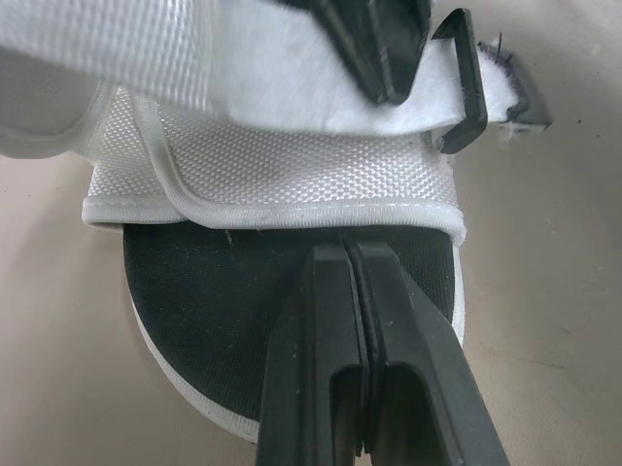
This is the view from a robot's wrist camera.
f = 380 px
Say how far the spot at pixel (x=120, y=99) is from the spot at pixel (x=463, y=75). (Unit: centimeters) 10.4 centimeters
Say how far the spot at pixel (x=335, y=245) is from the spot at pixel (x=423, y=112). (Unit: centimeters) 3.6 centimeters
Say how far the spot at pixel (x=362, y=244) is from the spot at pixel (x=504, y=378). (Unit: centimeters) 6.7 centimeters
